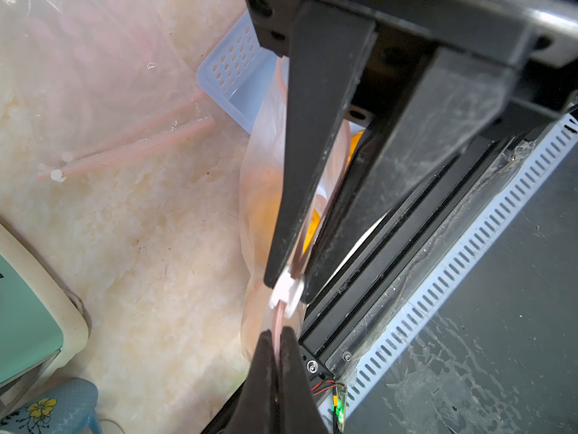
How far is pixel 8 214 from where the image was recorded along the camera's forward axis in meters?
0.331

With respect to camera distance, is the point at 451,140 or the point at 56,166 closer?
the point at 451,140

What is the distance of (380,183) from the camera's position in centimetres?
7.2

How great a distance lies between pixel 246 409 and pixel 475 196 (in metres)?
0.412

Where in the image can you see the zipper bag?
(254, 315)

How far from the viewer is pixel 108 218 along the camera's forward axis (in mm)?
339

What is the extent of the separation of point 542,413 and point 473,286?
0.180m

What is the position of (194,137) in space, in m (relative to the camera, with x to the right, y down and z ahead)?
(-0.141, -0.110, 0.347)

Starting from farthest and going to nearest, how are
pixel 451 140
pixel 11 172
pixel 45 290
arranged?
pixel 11 172 > pixel 45 290 > pixel 451 140

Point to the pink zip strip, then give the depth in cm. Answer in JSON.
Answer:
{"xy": [277, 319], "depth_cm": 9.2}

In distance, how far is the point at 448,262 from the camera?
359mm

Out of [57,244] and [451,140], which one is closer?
[451,140]

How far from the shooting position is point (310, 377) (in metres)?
0.352

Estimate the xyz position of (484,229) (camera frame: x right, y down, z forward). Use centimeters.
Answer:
(27.4, 1.6, 36.2)

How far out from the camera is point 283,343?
0.085 metres

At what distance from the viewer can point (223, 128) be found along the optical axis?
34.9cm

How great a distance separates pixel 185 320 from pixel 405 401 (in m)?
0.324

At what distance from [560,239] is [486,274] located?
11.3 centimetres

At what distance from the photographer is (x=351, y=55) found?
63mm

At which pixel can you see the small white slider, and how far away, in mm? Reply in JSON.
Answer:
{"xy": [284, 290], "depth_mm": 95}
